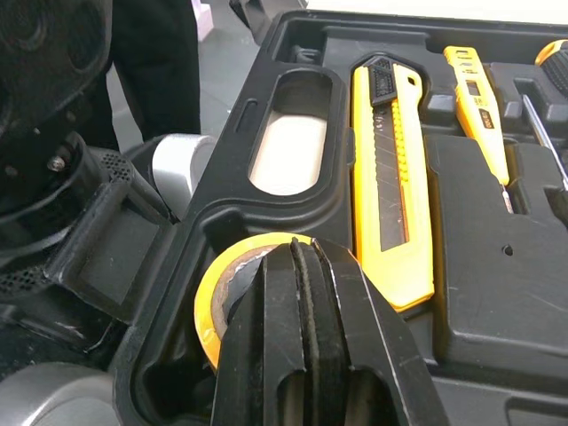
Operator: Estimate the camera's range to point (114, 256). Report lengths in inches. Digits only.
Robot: 6.8
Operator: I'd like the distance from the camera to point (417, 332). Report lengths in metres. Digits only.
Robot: 0.103
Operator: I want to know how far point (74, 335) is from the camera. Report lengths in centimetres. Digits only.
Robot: 20.0
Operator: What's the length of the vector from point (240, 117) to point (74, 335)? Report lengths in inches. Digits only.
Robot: 6.3
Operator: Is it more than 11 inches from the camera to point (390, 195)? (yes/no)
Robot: No.
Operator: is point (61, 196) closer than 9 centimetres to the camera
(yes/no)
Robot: No.
